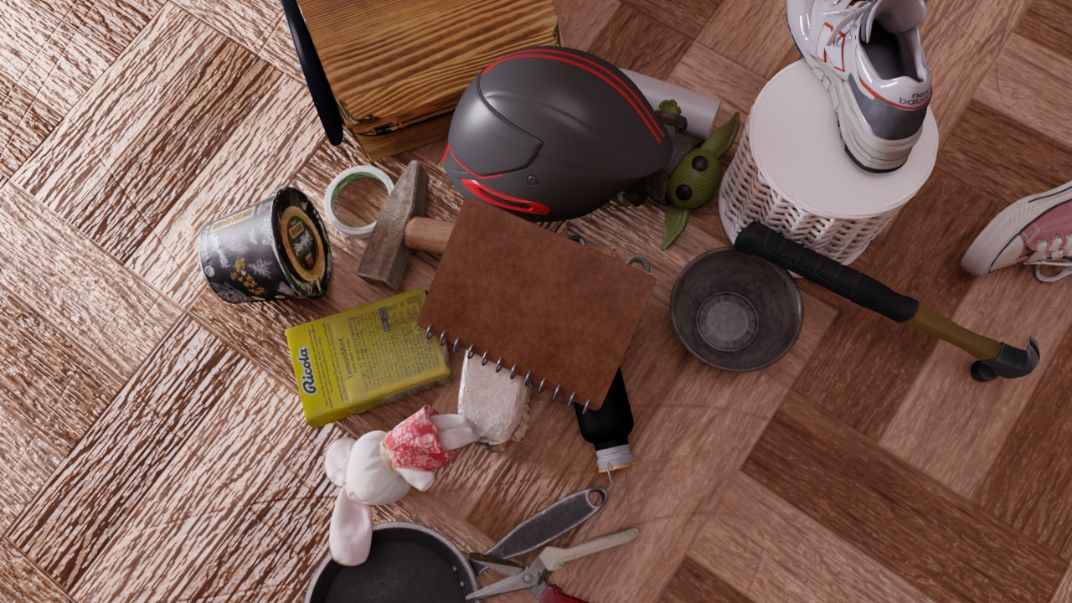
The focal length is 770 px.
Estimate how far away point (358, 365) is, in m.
0.892
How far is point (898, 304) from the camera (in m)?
0.801
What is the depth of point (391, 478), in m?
0.794
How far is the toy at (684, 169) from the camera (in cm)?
92.3
